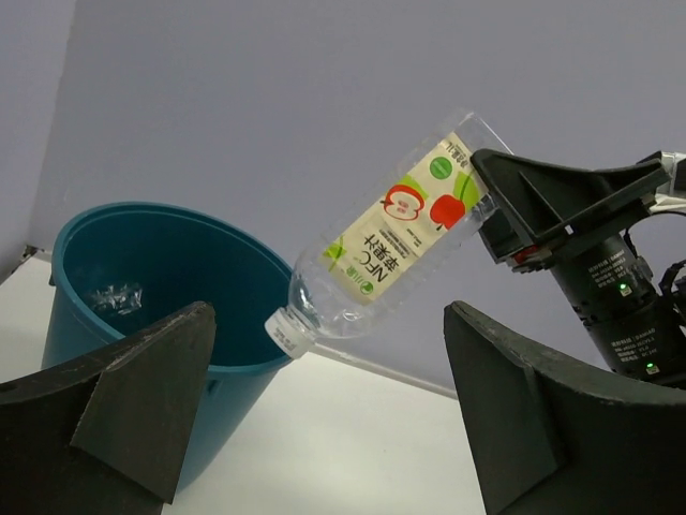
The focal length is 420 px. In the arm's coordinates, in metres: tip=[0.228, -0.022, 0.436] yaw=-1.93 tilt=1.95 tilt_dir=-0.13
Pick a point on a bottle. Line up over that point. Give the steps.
Bottle: pixel (368, 262)
Where the gripper would land: below the image
Gap right in the image ≈ 0.042 m
Gap up in the image ≈ 0.140 m
Image right, in the arm's axes = (cos(yaw), sin(yaw)) = (cos(-1.93), sin(-1.93)) = (-0.352, -0.936)
Image up, in the arm's axes = (-sin(yaw), cos(yaw)) = (0.936, -0.352)
Move = gap right × image right + gap up × image up = 0.042 × (-0.352, -0.936) + 0.140 × (0.936, -0.352) = (0.116, -0.089) m
Goal = tip + move = (0.228, -0.022) + (0.116, -0.089) = (0.344, -0.111) m
Distance to move = √(0.116² + (-0.089)²) = 0.146 m
Lined up before the move (within 0.02 m)? 0.146 ≥ 0.02, so no
